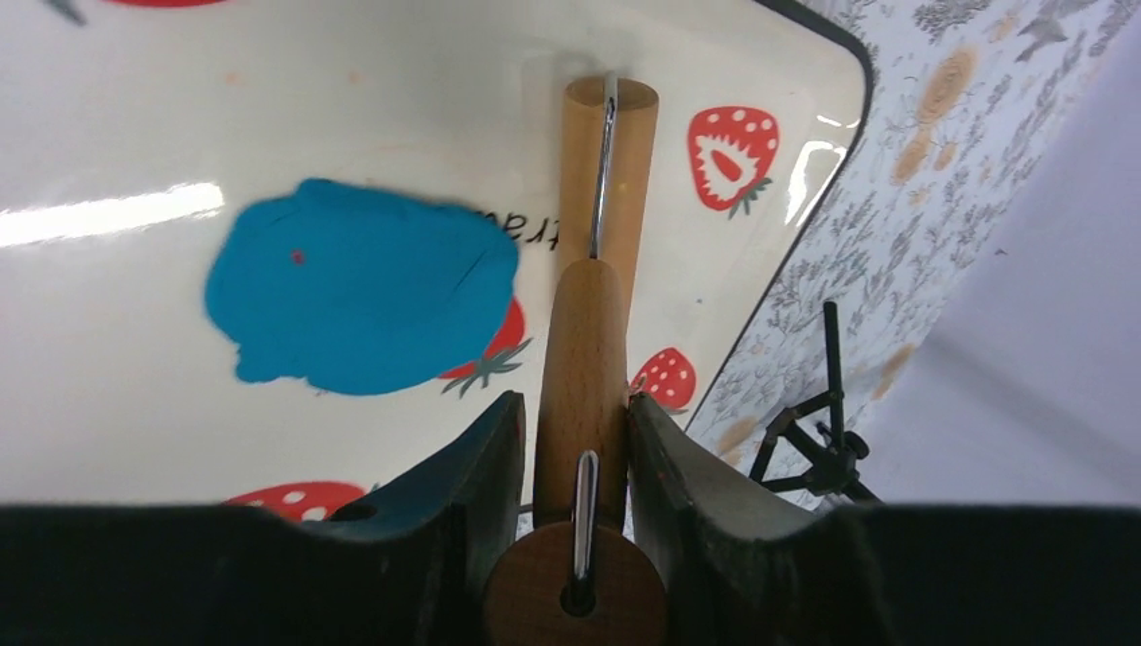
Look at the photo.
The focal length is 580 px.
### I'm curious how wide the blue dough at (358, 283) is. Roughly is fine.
0.10 metres

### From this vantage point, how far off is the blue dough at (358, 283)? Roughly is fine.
0.20 metres

